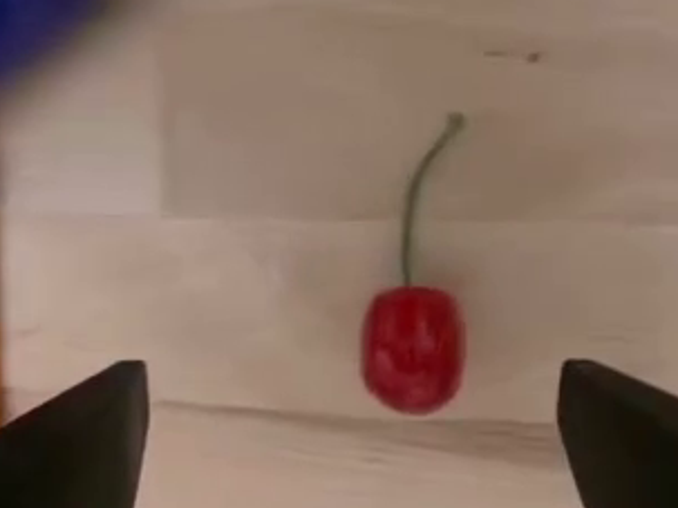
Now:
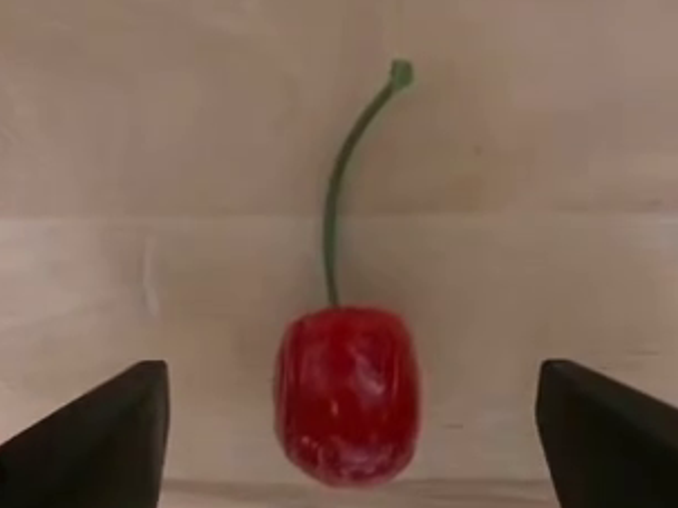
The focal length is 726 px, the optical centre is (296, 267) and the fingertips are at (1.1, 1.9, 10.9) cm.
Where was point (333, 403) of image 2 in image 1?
[399, 355]
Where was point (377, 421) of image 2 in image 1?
[430, 370]
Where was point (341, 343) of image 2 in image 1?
[408, 312]
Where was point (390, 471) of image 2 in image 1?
[440, 407]
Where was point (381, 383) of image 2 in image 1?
[434, 342]
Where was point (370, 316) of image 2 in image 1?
[430, 293]
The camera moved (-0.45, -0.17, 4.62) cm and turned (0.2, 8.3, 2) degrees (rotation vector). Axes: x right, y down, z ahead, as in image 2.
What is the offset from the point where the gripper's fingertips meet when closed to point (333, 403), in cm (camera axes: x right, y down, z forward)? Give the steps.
Match in image 1: (399, 355)
Lens distortion: small
With the camera's turn undone = (399, 355) rotated by (-0.2, -8.3, -2) degrees = (296, 355)
Shift in y = 355 - 403 = -48 px
Pixels from centre = 355 - 267 = 88 px
Depth = (focal length * move down - pixels from centre * move ahead) / shift = (726 * (-0.17) - 88 * 4.62) / (-48) = (-123.42 - 406.56) / (-48) = -529.98 / (-48) = 11.0 cm
Right of the camera = (x - centre x) * depth / focal length = (333 - 296) * 11.0 / 726 = 0.6 cm
Down from the camera = (y - centre y) * depth / focal length = (403 - 267) * 11.0 / 726 = 2.1 cm
Offset = (right, down, depth) - fingertips = (0.6, 2.1, 11.0) - (1.1, 1.9, 10.9) = (-0.5, 0.2, 0.1) cm
If I closed now, would that point be between the fingertips? yes
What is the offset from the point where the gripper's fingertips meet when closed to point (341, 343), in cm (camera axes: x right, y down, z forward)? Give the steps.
Match in image 1: (408, 312)
Lens distortion: small
With the camera's turn undone = (408, 312) rotated by (-0.2, -8.3, -2) degrees = (304, 312)
Shift in x = 304 - 341 = -37 px
Pixels from centre = 304 - 296 = 8 px
Depth = (focal length * move right - pixels from centre * move ahead) / shift = (726 * (-0.45) - 8 * 4.62) / (-37) = (-326.7 - 36.96) / (-37) = -363.66 / (-37) = 9.8 cm
Right of the camera = (x - centre x) * depth / focal length = (341 - 296) * 9.8 / 726 = 0.6 cm
Down from the camera = (y - centre y) * depth / focal length = (343 - 267) * 9.8 / 726 = 1.0 cm
Offset = (right, down, depth) - fingertips = (0.6, 1.0, 9.8) - (1.1, 1.9, 10.9) = (-0.5, -0.9, -1.1) cm
If I closed now, would that point be between the fingertips? maybe
